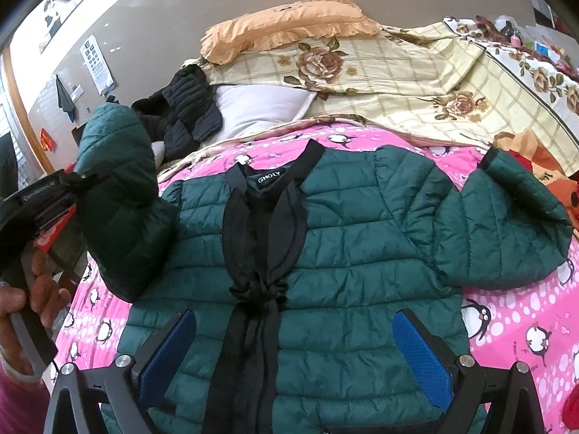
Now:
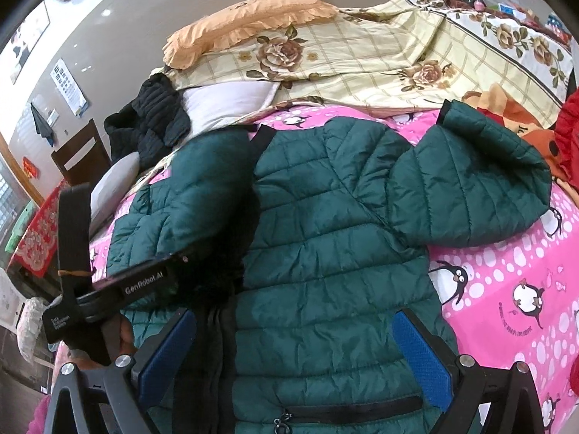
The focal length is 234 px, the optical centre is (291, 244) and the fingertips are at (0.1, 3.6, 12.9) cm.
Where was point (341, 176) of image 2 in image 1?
[391, 208]
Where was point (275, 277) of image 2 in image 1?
[320, 300]
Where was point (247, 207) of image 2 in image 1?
[294, 223]
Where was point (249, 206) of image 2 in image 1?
[296, 222]
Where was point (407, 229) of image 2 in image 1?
[449, 269]
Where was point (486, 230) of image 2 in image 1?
[513, 277]
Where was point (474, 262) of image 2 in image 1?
[498, 303]
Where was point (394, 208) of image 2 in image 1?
[440, 248]
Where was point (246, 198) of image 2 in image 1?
[293, 214]
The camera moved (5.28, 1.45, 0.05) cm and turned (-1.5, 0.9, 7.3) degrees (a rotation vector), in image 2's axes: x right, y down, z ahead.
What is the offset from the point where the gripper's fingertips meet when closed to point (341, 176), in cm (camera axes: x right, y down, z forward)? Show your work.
Match in image 1: (391, 208)
Lens distortion: too large to triangulate
Estimated depth ≈ 27.3 cm
Right of the camera ≈ 6.2 cm
Down from the camera ≈ -8.4 cm
Offset = (right, down, depth) - fingertips = (6.2, -8.4, 27.3) - (0.1, 3.6, 12.9) = (6.1, -12.0, 14.4) cm
Would the fingertips close on that exact spot? no
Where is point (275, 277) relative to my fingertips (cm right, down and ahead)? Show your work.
Match in image 1: (320, 300)
Lens distortion: small
Corrected for the turn = (320, 300) rotated by (1.5, -0.9, -7.3) degrees = (323, 290)
Parallax in x = 323 - 275 = 48 px
Pixels from centre = 323 - 291 = 32 px
Depth = (focal length · move right - pixels from centre · move ahead) / parallax = (234 · 5.28 - 32 · 0.05) / 48 = (1235.52 - 1.6) / 48 = 1233.92 / 48 = 25.7 cm
Right of the camera = (x - centre x) · depth / focal length = (275 - 291) · 25.7 / 234 = -1.8 cm
Down from the camera = (y - centre y) · depth / focal length = (277 - 244) · 25.7 / 234 = 3.6 cm
Offset = (right, down, depth) - fingertips = (-1.8, 3.6, 25.7) - (0.1, 3.6, 12.9) = (-1.9, 0.0, 12.8) cm
Would the fingertips close on that exact spot? no
